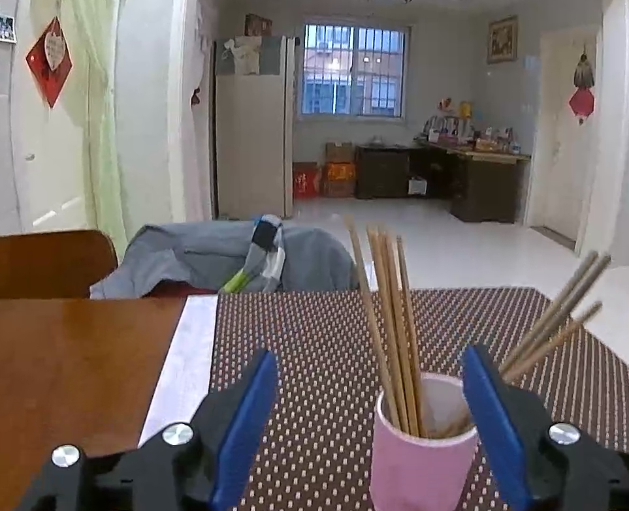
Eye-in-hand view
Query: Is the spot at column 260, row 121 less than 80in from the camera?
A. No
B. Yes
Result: A
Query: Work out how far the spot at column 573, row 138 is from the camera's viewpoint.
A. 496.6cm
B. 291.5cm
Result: B
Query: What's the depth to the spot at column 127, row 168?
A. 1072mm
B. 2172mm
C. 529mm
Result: B
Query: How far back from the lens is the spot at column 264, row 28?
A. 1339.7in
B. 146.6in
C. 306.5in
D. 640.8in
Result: B
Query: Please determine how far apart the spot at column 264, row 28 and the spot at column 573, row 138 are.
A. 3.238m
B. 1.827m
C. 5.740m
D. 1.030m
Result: A
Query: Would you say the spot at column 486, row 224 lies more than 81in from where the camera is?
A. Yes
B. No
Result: A
